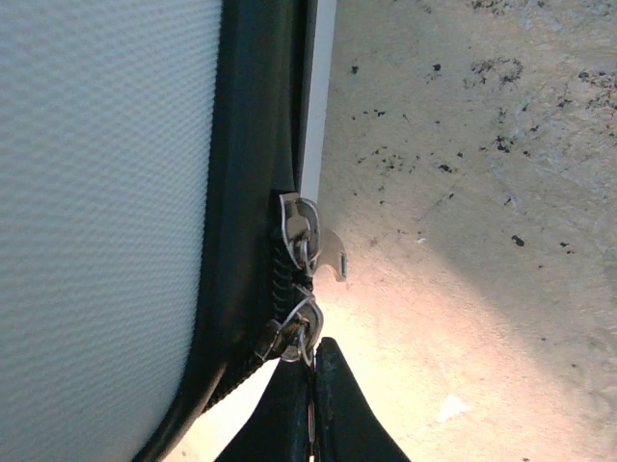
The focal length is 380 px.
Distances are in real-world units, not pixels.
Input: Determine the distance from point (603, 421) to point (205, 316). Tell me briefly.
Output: Just about 17.6 centimetres.
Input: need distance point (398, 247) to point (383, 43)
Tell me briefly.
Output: approx 9.4 centimetres
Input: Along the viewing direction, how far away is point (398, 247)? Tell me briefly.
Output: Estimated at 17.2 centimetres.
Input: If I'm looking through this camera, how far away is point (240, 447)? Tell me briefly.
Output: Around 5.2 centimetres.
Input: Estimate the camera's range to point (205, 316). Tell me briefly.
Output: I'd say 7.8 centimetres.
